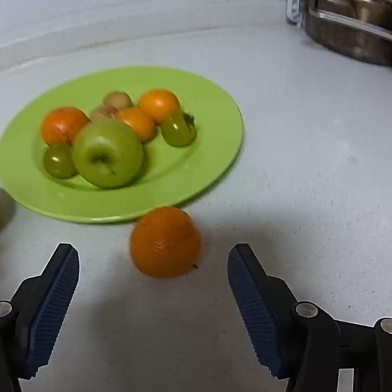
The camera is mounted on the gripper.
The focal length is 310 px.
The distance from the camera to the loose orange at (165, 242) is 15.5 centimeters.
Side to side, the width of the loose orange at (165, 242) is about 4.0 centimeters.
